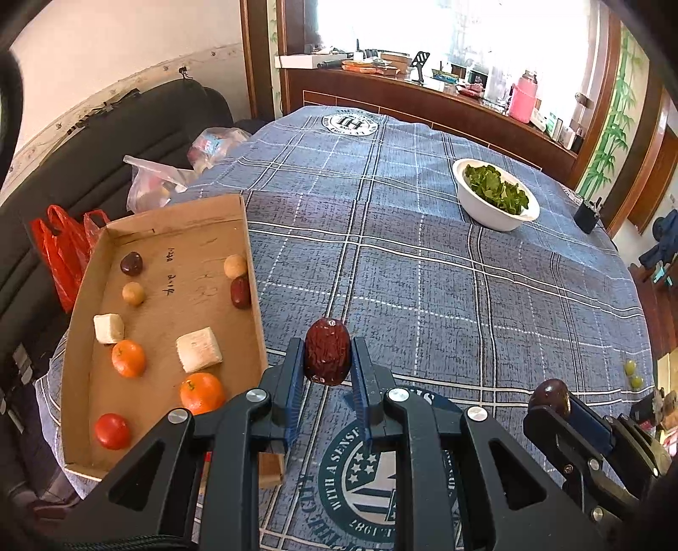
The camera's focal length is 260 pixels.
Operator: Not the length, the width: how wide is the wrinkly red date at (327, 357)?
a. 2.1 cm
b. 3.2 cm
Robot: a.
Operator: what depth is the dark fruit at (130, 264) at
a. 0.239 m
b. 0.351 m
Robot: a.
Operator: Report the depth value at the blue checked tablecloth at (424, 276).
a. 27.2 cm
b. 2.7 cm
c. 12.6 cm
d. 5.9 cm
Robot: a.
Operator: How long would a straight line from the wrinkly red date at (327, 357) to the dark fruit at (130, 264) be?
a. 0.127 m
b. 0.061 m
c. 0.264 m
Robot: c.
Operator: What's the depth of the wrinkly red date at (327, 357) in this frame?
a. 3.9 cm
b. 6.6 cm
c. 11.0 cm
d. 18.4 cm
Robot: c.
